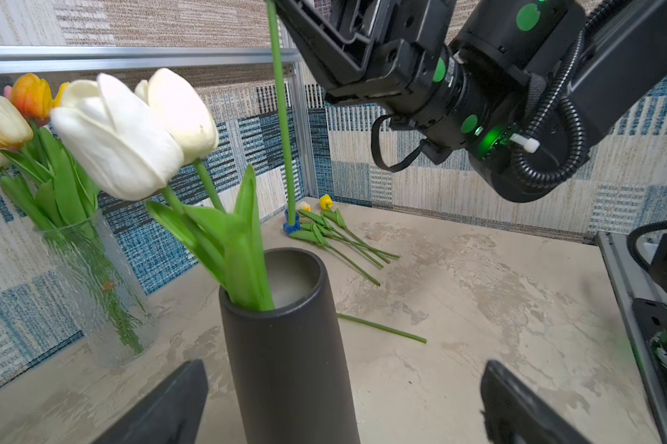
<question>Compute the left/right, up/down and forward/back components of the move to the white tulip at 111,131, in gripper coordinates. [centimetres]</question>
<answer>8.3cm left, then 6.5cm up, then 4.7cm forward</answer>
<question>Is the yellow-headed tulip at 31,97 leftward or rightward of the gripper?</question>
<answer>left</answer>
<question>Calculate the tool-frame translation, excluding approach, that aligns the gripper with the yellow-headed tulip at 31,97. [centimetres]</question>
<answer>33.9cm left, then 5.0cm up</answer>
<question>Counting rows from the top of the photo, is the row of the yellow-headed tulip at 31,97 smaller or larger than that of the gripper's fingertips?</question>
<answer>smaller</answer>
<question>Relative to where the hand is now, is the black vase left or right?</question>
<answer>left</answer>
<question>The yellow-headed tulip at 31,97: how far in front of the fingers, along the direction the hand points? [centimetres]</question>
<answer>28.1cm</answer>
